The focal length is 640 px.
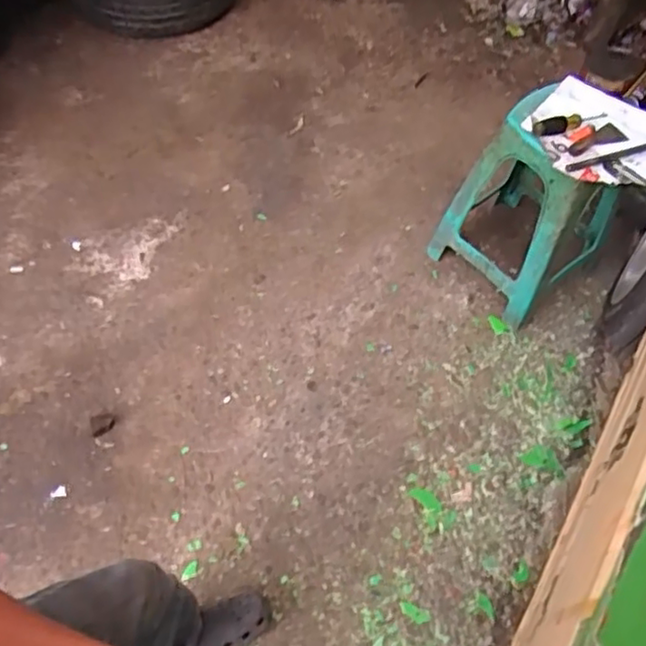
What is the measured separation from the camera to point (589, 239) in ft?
5.23

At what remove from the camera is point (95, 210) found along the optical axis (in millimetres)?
1790

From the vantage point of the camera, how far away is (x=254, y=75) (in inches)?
79.89

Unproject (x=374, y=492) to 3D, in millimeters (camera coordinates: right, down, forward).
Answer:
(109, 362, 1363)

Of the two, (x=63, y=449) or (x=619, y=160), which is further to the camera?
(x=63, y=449)

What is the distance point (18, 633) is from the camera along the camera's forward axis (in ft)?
1.36

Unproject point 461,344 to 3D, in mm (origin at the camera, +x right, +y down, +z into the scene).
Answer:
(337, 52, 1563)

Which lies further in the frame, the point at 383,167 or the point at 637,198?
the point at 383,167

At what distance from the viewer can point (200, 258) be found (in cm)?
166.4

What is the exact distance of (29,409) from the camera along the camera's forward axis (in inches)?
56.60

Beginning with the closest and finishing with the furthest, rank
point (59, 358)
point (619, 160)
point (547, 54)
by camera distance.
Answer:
point (619, 160) → point (59, 358) → point (547, 54)

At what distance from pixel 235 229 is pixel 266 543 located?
82.0 cm

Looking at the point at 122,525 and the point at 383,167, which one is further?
the point at 383,167

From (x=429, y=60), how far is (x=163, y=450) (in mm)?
1487

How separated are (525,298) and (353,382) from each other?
0.45 meters

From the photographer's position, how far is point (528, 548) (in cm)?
132.9

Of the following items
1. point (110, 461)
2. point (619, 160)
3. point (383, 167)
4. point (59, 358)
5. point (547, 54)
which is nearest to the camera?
point (619, 160)

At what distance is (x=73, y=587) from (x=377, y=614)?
0.71m

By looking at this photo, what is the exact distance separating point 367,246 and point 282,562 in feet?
2.73

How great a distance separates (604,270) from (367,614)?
106.2cm

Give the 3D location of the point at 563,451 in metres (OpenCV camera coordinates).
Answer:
(0.536, 0.286, 1.429)

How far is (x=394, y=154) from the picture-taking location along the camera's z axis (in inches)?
73.81

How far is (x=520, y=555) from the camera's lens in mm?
1320
